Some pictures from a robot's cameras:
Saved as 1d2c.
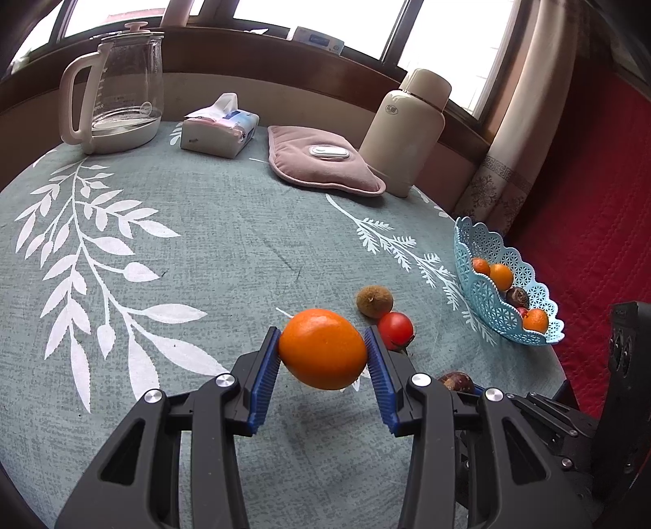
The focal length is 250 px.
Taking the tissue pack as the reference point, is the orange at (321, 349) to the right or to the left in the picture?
right
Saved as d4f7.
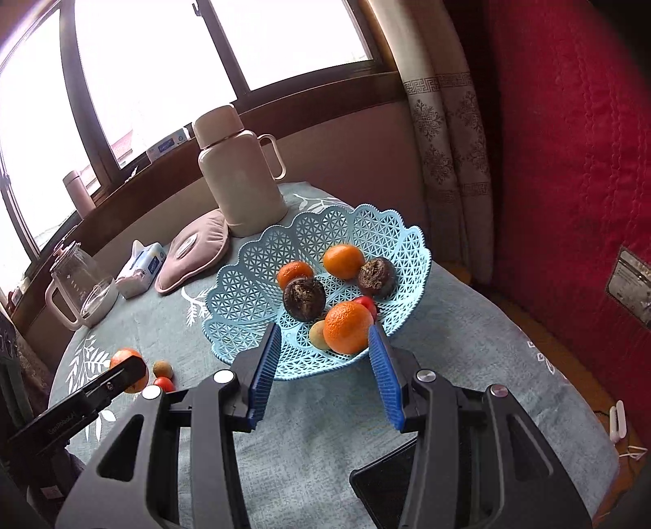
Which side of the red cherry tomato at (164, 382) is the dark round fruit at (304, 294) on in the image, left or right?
right
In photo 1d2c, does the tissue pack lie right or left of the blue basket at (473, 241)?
left
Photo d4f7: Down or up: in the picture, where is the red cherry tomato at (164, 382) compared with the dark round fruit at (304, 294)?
down
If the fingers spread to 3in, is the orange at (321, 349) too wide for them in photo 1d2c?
no
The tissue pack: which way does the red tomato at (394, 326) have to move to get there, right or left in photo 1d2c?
left
